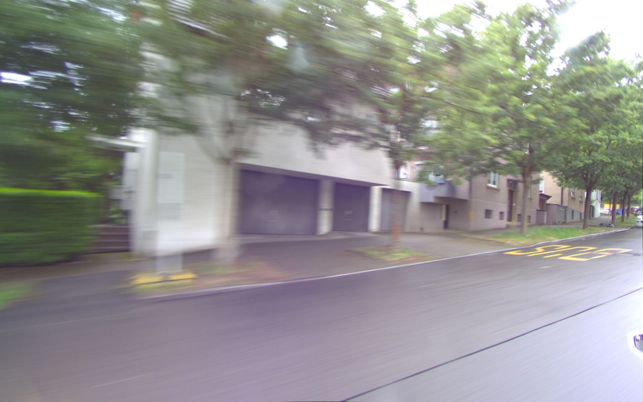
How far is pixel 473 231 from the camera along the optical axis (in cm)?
1670

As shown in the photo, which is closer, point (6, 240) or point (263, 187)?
point (6, 240)

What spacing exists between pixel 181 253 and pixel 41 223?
3.37 metres

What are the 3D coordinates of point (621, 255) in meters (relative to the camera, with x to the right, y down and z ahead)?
(8.63, 1.46, 9.58)

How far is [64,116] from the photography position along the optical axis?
6473 mm

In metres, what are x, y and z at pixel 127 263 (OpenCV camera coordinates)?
(-5.06, 1.48, 8.48)

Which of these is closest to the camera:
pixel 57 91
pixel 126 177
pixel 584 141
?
pixel 57 91

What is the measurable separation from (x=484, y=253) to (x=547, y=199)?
26100mm

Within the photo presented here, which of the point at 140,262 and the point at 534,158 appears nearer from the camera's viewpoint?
the point at 140,262

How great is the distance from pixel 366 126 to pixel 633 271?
6898 mm

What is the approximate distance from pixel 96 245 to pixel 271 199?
6.10 meters

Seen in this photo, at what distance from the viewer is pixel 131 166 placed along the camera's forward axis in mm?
13891

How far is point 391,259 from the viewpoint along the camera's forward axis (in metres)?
9.41

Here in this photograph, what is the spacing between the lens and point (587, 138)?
16313 millimetres

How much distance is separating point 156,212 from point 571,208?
3764 centimetres

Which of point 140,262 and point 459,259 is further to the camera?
point 459,259

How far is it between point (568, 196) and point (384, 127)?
101ft

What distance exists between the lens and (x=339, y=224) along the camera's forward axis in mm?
15591

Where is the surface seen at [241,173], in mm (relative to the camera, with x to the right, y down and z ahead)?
(-3173, -1128, 12769)

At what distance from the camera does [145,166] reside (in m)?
9.70

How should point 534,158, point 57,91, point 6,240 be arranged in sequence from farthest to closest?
point 534,158, point 6,240, point 57,91

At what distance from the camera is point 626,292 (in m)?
5.65

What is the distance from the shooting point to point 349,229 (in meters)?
15.0
